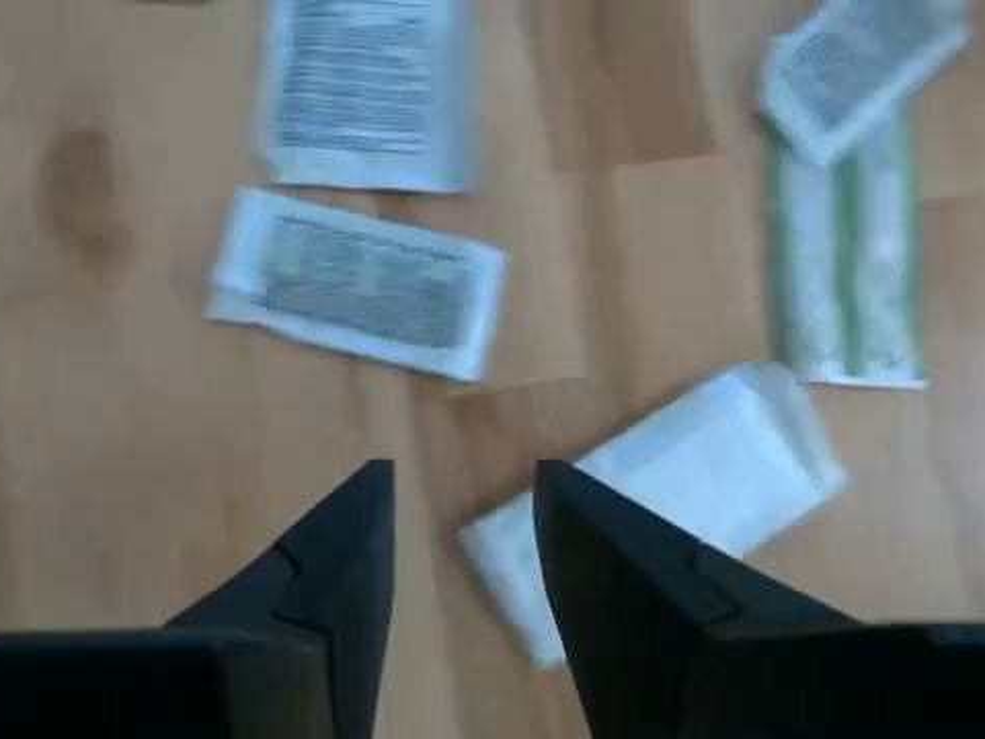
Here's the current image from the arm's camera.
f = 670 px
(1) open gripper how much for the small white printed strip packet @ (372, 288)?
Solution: 3.2 cm
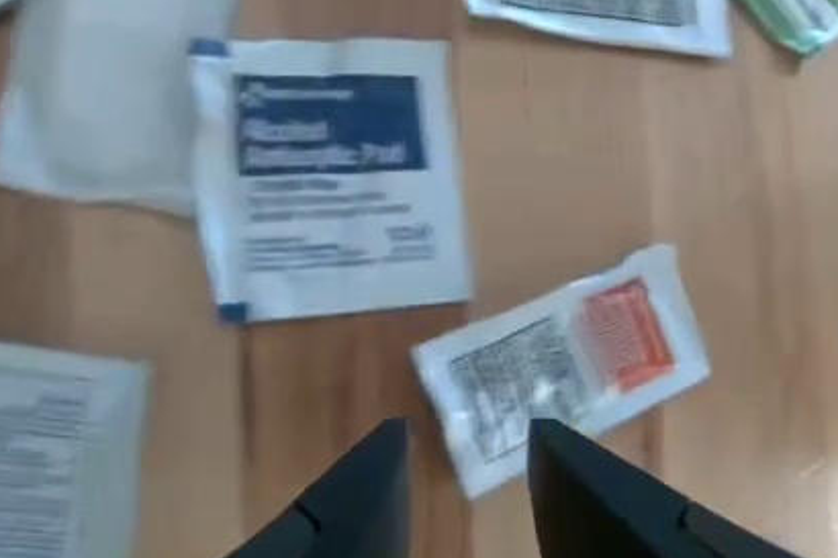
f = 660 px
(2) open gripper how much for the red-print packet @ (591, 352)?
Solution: 3.1 cm
